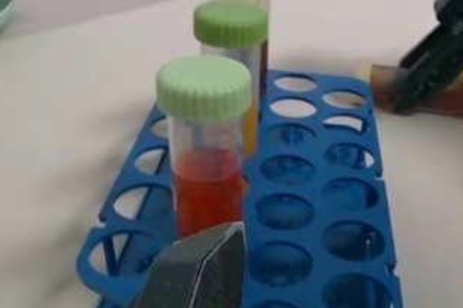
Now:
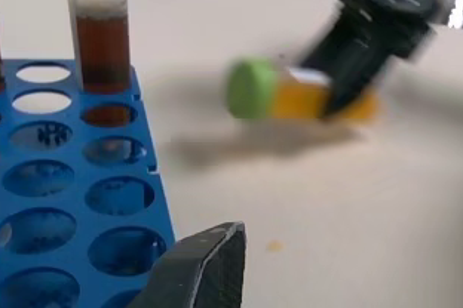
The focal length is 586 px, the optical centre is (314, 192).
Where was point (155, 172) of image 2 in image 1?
[380, 178]
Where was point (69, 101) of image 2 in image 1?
[314, 109]
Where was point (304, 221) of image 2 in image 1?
out of view
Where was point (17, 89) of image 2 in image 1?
[274, 95]
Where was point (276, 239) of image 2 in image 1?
out of view
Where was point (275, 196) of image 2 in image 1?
out of view
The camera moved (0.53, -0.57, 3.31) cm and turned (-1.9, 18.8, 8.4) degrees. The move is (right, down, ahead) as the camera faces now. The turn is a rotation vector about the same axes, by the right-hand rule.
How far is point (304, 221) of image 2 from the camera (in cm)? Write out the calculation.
In image 1: out of view, so can't triangulate
Estimated depth ≈ 31.4 cm
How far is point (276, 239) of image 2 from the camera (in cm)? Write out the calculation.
In image 1: out of view, so can't triangulate
Estimated depth ≈ 29.9 cm
